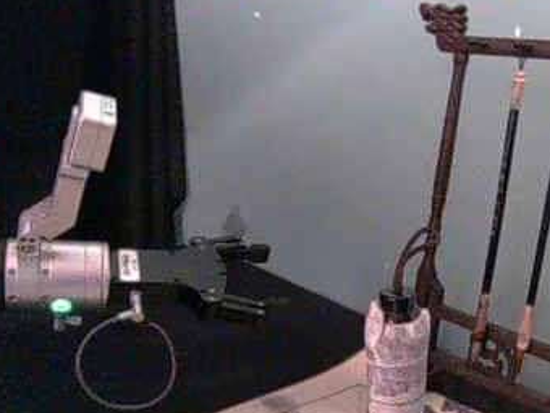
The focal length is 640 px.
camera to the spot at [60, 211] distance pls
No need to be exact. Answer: 51 centimeters
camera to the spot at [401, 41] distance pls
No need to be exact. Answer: 74 centimeters
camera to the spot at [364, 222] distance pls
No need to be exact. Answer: 82 centimeters
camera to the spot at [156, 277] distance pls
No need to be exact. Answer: 54 centimeters
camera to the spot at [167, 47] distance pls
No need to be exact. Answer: 112 centimeters
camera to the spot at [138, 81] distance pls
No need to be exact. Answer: 111 centimeters
